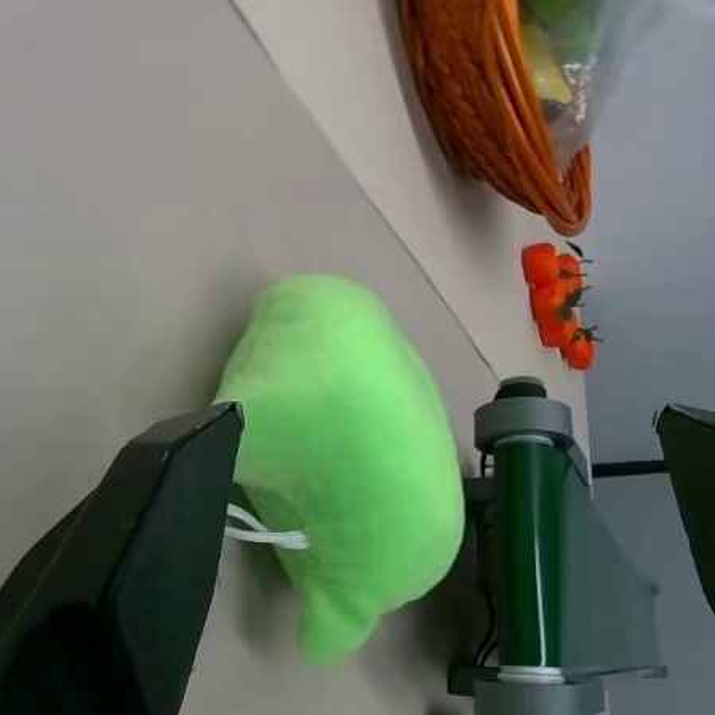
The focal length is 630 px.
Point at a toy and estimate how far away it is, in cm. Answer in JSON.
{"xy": [346, 450], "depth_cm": 14.5}
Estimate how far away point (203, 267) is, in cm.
15.9
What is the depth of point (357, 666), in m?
0.207
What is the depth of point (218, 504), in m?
0.089
